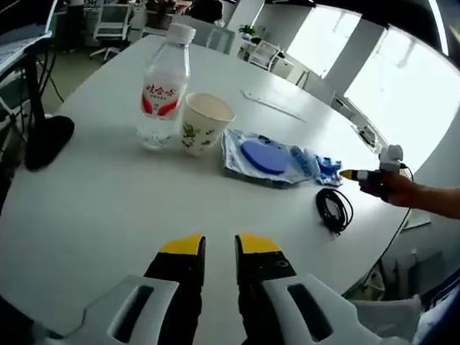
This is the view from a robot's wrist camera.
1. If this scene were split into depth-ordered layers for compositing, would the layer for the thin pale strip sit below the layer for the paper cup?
Yes
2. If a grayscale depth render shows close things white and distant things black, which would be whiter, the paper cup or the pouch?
The paper cup
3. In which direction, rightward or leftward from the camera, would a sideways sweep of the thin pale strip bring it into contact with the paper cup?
Leftward
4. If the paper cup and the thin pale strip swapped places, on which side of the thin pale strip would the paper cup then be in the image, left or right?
Right
